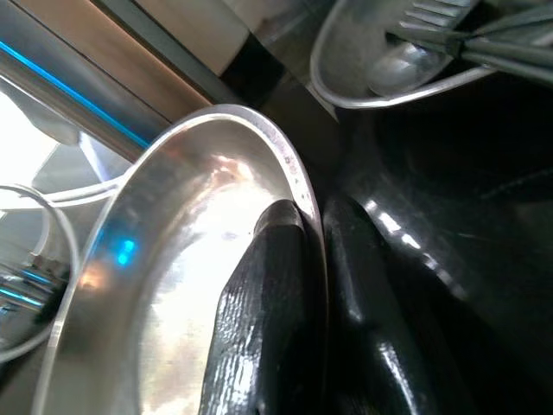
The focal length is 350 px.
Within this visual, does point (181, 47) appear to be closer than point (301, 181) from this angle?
No

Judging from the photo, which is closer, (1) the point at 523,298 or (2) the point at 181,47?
(1) the point at 523,298

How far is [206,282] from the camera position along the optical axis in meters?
0.15

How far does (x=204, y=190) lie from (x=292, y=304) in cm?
12.0

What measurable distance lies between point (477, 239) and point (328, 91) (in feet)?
0.26

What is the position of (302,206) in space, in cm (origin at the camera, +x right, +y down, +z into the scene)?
(0.7, 0.1, 8.2)

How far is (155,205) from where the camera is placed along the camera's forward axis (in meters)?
0.18

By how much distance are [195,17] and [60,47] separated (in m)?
0.11

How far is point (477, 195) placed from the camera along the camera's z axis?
0.11 m

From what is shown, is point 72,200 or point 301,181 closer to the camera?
point 301,181

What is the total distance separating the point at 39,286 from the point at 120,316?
196 mm

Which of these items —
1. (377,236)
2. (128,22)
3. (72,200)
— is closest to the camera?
(377,236)

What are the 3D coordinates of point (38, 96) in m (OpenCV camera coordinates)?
(-0.165, -0.075, 0.236)

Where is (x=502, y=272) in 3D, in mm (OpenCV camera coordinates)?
(65, 20, 96)

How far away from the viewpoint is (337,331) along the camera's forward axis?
57 mm

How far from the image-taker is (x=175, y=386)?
0.454 ft

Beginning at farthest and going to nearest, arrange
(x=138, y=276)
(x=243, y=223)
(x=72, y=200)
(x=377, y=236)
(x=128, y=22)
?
(x=72, y=200)
(x=128, y=22)
(x=138, y=276)
(x=243, y=223)
(x=377, y=236)

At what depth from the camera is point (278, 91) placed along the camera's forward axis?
0.915ft

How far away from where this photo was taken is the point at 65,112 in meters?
0.24

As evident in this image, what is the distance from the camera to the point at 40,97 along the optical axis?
0.24m

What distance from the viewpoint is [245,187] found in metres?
0.14

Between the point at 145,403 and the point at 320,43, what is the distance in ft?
0.61

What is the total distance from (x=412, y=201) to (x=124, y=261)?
0.472 feet
